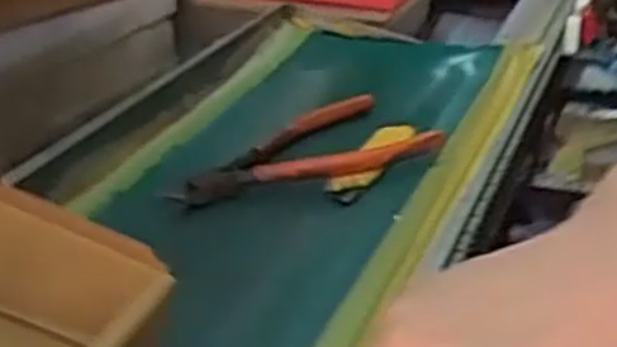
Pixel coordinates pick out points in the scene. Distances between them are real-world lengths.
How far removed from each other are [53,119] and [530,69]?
354 mm

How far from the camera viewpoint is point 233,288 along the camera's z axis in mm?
411

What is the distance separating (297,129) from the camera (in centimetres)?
55.3

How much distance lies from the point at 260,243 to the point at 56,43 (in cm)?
28.1

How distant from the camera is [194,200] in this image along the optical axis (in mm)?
480

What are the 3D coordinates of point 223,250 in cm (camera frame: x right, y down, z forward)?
(-4.0, 3.6, 44.3)

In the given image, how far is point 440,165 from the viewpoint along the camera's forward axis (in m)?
0.50

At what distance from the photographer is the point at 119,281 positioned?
343 millimetres

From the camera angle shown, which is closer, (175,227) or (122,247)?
(122,247)

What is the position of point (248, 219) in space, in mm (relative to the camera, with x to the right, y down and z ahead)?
(-30, 23, 474)

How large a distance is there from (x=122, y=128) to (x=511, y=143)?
0.23 meters

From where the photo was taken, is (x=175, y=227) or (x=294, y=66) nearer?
(x=175, y=227)

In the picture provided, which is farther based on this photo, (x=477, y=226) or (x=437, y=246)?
(x=477, y=226)

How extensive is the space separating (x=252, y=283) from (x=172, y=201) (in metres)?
0.09

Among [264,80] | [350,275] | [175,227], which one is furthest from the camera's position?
[264,80]

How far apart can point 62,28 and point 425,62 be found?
24.9cm

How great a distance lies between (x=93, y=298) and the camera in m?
0.35

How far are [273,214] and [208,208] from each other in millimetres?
33

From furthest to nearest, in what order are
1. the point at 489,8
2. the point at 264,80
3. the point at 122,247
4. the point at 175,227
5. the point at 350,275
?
the point at 489,8
the point at 264,80
the point at 175,227
the point at 350,275
the point at 122,247

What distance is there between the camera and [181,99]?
1.958ft

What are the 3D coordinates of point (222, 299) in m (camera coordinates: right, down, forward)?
(-0.037, 0.054, 0.401)

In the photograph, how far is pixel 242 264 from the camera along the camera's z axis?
433 mm

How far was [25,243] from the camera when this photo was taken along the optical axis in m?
0.35
